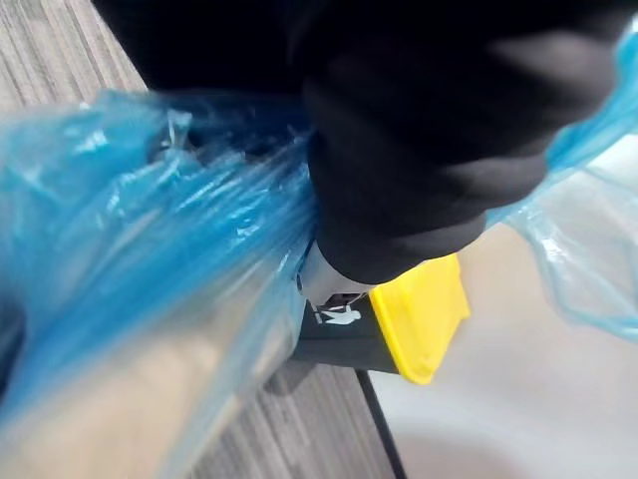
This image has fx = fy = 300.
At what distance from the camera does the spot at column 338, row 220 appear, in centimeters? Relative to the camera, the spot at column 338, row 220 sits at a depth of 7.7 cm.
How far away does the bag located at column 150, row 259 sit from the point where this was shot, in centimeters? The bag located at column 150, row 259 sits 12.0 cm from the camera.
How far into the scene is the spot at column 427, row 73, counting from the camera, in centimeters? Relative to the camera, the spot at column 427, row 73 sits at a depth of 4.3 cm.
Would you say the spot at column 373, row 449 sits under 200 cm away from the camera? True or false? true
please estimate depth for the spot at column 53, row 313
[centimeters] The camera is separated from the spot at column 53, row 313 by 12.8 cm.
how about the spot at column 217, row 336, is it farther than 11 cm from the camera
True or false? true
